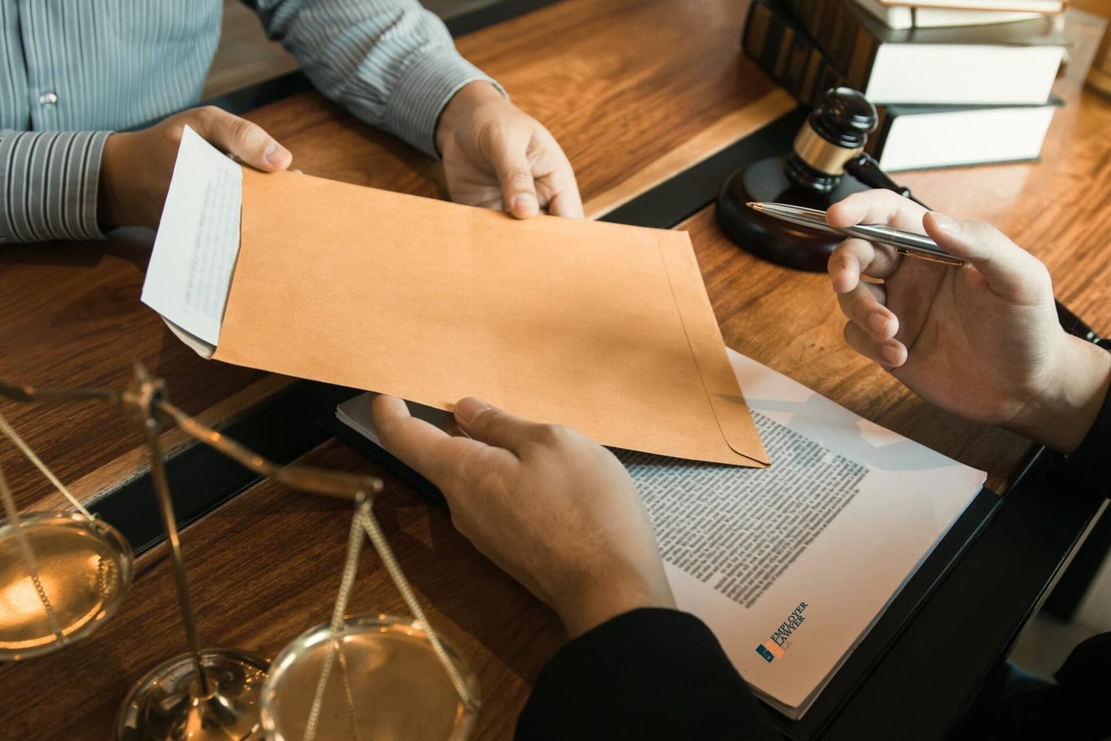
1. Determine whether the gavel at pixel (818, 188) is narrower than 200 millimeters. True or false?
true
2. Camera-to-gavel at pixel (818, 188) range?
799 millimeters
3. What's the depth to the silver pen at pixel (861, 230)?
687 millimeters
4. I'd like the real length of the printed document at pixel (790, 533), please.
277 millimeters
